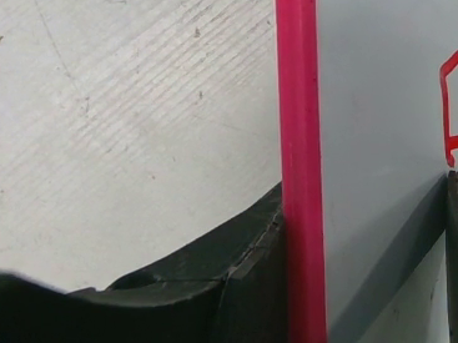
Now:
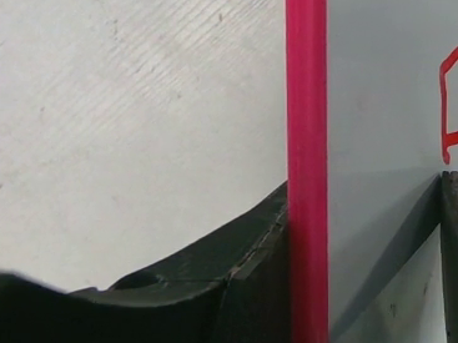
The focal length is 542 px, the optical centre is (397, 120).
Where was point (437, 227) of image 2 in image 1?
moved
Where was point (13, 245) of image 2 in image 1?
out of view
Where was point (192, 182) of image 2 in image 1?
hidden
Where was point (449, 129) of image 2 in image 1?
moved
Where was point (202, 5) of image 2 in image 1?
[181, 82]
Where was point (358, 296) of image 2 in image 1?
on the gripper
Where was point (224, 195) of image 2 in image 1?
hidden
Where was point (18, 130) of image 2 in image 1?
out of view
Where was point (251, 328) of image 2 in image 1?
on the gripper
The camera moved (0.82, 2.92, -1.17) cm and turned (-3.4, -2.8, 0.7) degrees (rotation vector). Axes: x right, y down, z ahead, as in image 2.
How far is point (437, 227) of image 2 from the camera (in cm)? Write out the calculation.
Match in image 1: it moved, so can't triangulate
Depth by eye ~ 14.4 cm
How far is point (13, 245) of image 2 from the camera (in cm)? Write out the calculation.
Match in image 1: out of view, so can't triangulate
Depth by eye ~ 31.3 cm
